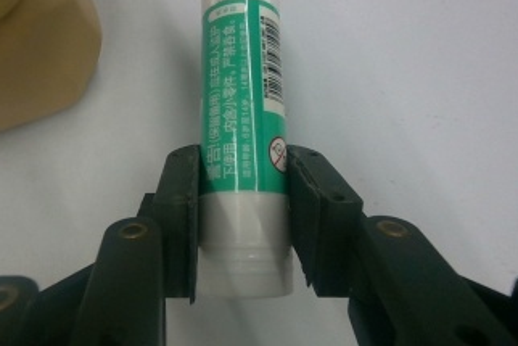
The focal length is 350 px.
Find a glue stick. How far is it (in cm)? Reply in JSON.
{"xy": [243, 255], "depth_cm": 8.2}
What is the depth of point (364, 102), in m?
0.136
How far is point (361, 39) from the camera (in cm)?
14.2
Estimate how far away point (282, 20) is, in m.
0.141
